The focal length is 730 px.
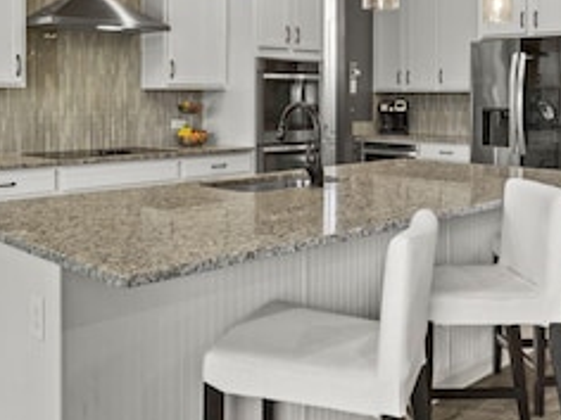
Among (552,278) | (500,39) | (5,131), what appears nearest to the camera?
(552,278)

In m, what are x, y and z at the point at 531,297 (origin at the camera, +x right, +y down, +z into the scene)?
(0.78, 0.26, 2.35)

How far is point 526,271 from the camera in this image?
2.53m

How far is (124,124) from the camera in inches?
200

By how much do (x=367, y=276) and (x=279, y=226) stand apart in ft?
2.15

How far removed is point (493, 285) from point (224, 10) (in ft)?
11.0

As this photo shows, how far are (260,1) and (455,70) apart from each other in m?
2.00

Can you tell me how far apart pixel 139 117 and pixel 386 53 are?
2.69 m

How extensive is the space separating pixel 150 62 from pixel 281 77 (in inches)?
38.0

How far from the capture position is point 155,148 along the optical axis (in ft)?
17.2

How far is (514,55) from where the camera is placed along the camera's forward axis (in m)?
5.30

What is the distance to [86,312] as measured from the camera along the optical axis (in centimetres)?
186

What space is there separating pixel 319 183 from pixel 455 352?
968mm

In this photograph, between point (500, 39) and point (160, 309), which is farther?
point (500, 39)

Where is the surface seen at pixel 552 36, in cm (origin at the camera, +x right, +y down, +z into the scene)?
(196, -126, 519)

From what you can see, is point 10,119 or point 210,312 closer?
point 210,312

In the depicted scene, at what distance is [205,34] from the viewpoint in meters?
5.07

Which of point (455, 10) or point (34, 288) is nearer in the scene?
point (34, 288)

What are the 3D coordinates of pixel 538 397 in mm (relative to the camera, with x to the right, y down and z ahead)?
(968, 688, 2913)

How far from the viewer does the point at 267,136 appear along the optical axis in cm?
527

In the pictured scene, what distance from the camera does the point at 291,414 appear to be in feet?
7.90

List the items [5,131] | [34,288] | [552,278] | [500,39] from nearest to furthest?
[34,288] < [552,278] < [5,131] < [500,39]

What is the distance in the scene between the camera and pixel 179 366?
2.08 metres
